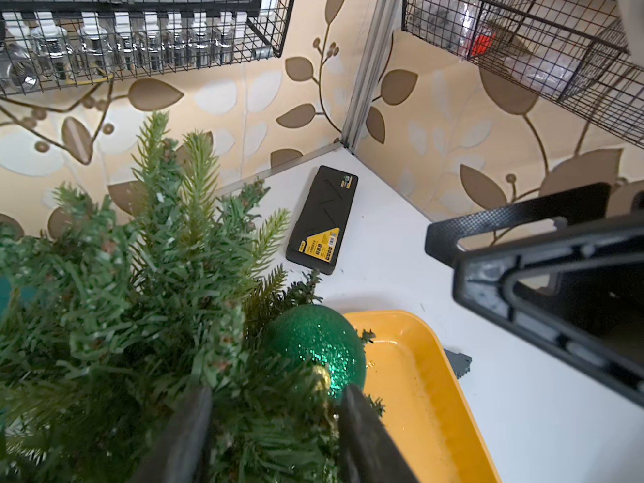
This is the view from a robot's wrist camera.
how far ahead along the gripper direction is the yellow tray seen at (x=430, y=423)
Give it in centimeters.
20.3 centimeters

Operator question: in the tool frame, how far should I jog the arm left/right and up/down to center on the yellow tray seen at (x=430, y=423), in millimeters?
right 202 millimeters, down 329 millimeters

